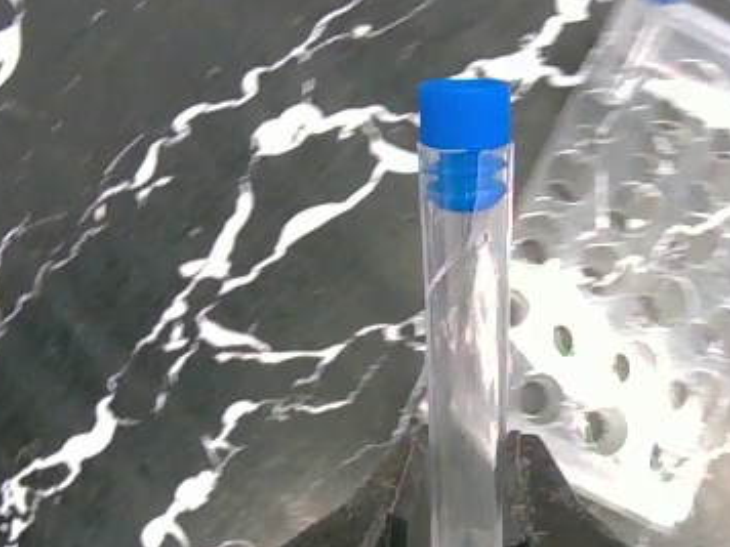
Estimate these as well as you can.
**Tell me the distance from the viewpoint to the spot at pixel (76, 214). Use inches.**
11in

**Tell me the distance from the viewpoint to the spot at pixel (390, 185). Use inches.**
11in

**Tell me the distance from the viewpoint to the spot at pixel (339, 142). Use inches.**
11in

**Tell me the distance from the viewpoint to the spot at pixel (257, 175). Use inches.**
11in

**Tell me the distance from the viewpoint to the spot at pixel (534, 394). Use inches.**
10in

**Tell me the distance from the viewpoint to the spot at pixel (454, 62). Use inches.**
11in

